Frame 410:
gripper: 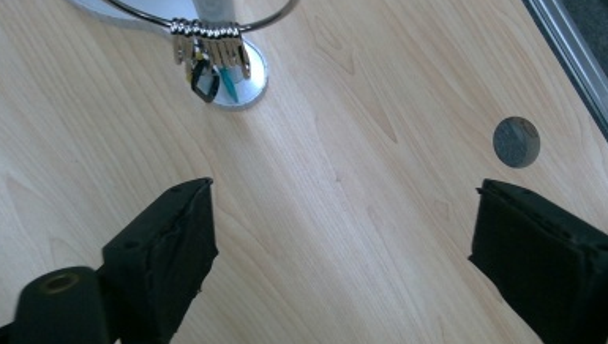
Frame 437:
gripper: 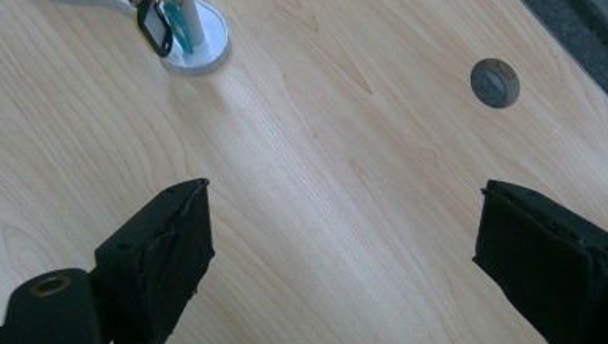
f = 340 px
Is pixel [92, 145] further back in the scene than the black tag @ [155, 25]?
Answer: yes
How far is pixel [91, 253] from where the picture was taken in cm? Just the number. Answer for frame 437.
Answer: 24.3
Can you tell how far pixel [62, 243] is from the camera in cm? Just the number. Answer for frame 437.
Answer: 24.2
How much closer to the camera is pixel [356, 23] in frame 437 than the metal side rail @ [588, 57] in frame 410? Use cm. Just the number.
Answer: 68.7
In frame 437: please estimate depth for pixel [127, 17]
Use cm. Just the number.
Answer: 27.8
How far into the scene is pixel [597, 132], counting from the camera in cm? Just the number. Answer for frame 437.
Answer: 31.2
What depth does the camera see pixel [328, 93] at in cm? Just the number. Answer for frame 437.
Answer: 28.6
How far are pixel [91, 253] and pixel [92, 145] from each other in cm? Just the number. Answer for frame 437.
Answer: 7.8
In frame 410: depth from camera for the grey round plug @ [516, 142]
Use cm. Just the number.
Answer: 32.0
